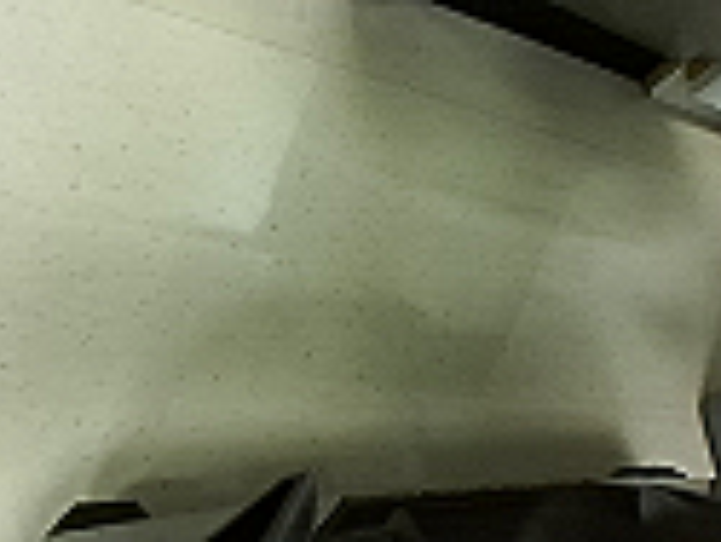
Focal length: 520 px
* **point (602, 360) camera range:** 759 mm
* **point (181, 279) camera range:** 606 mm
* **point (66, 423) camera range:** 519 mm
